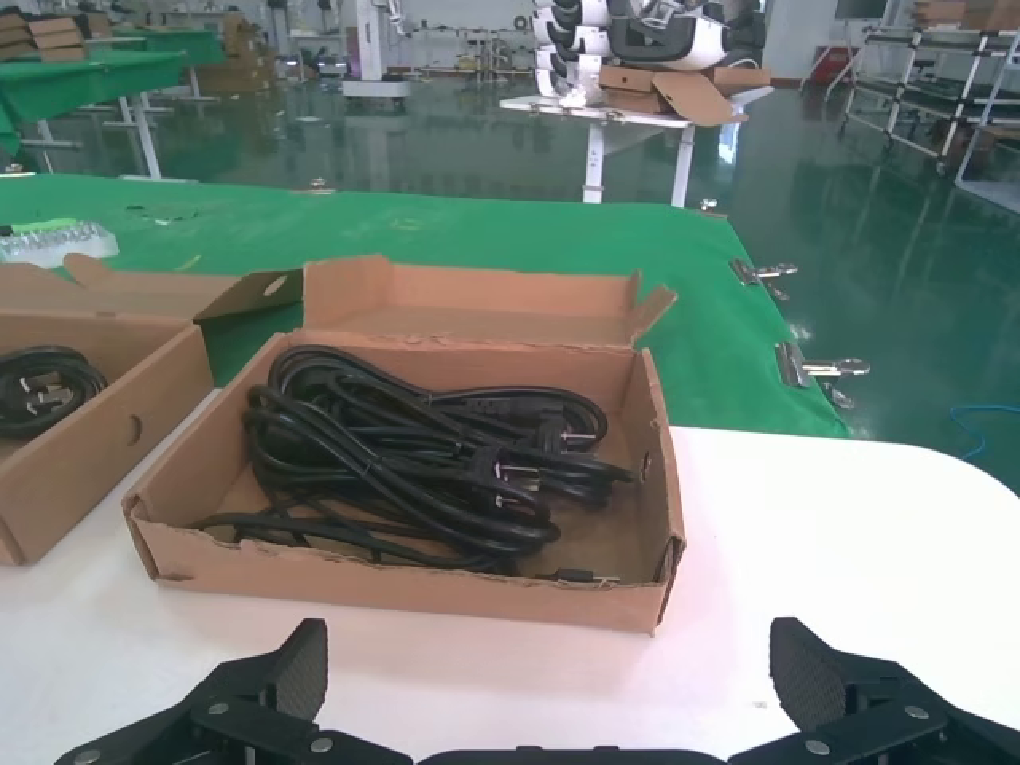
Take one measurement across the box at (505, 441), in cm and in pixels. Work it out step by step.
Actual span ≈ 24.1 cm
Edges: (201, 414), (672, 457)
Span in pixels = sqrt((672 - 201)^2 + (457 - 414)^2) = 473 px
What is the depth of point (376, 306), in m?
0.558
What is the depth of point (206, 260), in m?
0.681
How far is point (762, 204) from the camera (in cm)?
316.8
